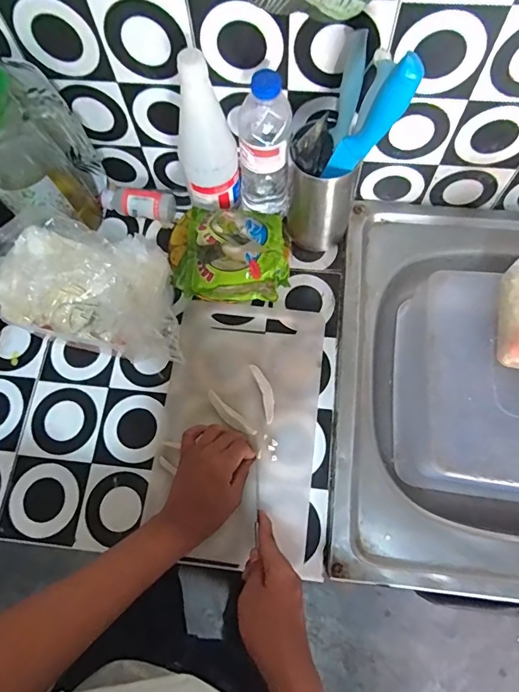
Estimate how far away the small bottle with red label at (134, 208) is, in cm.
67.6
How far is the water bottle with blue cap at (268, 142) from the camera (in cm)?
55.4
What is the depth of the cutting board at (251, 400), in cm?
57.3
